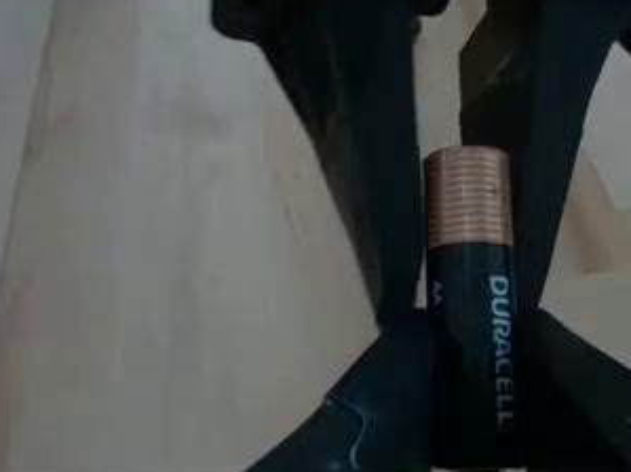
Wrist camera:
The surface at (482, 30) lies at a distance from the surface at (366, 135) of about 0.053 m.
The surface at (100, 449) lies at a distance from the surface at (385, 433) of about 0.176 m.
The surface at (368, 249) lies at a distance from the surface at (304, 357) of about 0.129 m.
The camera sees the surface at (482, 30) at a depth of 0.141 m.
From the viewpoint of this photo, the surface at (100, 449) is 0.220 m away.
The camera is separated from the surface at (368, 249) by 0.108 m.
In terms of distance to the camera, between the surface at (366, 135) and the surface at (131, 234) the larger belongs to the surface at (131, 234).
